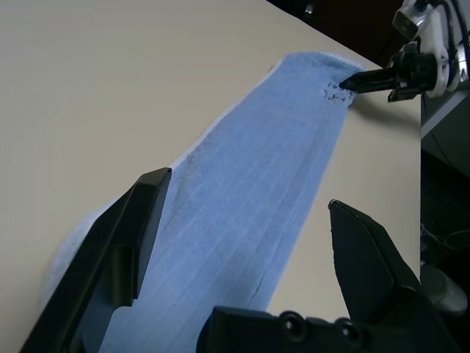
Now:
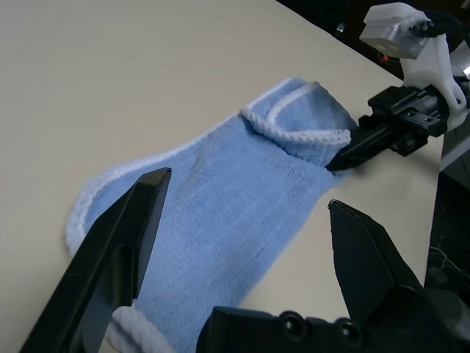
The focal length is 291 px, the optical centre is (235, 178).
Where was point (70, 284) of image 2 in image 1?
on the gripper
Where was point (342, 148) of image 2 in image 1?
moved
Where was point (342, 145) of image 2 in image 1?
moved
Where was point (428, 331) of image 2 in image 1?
on the gripper
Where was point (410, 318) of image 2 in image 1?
on the gripper
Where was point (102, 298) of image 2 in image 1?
on the gripper
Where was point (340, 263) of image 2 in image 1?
on the gripper
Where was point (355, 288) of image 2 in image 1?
on the gripper
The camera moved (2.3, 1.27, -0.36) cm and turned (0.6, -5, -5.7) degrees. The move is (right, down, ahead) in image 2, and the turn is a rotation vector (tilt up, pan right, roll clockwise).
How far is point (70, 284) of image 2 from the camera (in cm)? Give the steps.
Same point in image 1: it moves with the camera, so can't triangulate
Depth ≈ 6.4 cm
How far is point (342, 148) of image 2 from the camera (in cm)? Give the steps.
Same point in image 1: it moved, so can't triangulate
Depth ≈ 31.4 cm
